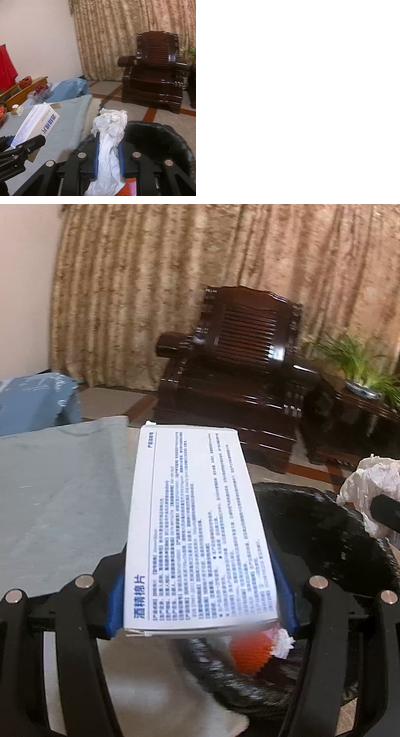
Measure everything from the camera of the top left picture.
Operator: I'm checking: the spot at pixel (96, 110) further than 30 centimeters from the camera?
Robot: yep
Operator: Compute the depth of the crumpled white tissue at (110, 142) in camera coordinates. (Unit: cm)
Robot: 9
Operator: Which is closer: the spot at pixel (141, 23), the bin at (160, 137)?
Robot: bin at (160, 137)
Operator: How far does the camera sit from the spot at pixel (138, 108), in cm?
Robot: 126
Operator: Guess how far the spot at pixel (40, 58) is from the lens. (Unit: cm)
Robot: 179
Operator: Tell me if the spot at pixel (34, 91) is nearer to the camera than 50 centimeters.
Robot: nope
